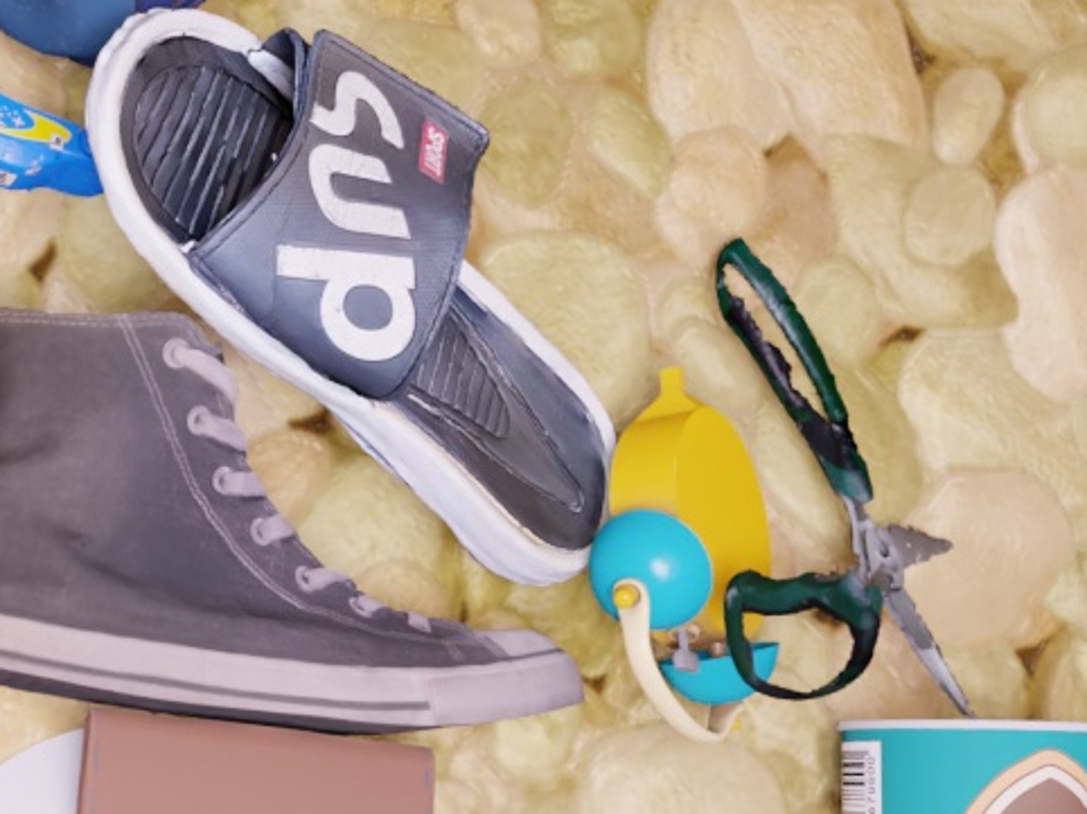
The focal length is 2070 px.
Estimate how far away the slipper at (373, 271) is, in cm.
66.7
